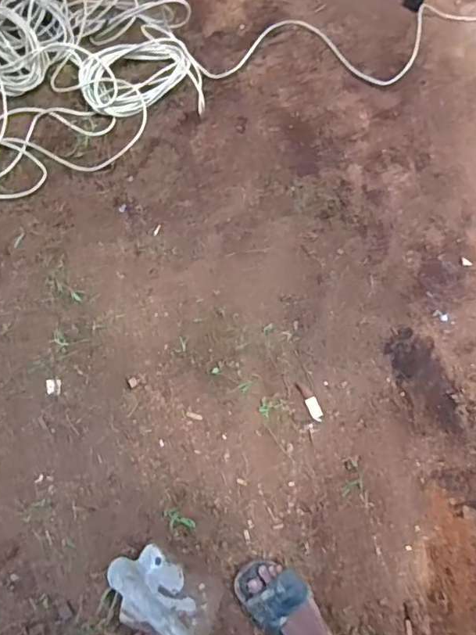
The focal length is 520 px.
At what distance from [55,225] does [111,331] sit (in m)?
0.348

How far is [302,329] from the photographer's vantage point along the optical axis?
133.7cm

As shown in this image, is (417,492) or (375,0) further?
(375,0)

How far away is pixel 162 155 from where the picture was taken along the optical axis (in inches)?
57.41

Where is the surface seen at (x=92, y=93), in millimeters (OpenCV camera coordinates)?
(-433, -667, 1462)

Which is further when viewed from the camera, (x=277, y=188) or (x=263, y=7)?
(x=263, y=7)

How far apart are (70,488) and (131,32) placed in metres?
1.331

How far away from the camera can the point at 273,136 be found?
1489 mm

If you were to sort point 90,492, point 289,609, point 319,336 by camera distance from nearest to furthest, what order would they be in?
point 289,609, point 90,492, point 319,336

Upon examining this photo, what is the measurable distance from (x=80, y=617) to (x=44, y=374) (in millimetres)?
527

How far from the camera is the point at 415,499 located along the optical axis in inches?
47.59

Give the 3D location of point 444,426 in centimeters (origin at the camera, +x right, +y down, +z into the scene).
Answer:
(47.6, 24.9, 126.2)

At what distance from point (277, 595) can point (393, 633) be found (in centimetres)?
24.3

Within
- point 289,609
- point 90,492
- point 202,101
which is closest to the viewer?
point 289,609

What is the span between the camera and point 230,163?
4.768 feet

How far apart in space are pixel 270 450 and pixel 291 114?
966 mm

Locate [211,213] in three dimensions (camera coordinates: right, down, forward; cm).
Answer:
(-7.6, -29.2, 141.1)

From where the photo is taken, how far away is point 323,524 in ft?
3.853

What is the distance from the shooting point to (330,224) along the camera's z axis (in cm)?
141.8

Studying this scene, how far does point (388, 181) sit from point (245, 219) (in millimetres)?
429

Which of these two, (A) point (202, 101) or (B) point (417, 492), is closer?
(B) point (417, 492)

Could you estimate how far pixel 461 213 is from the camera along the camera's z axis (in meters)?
1.443

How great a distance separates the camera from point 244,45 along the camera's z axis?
1.525 meters
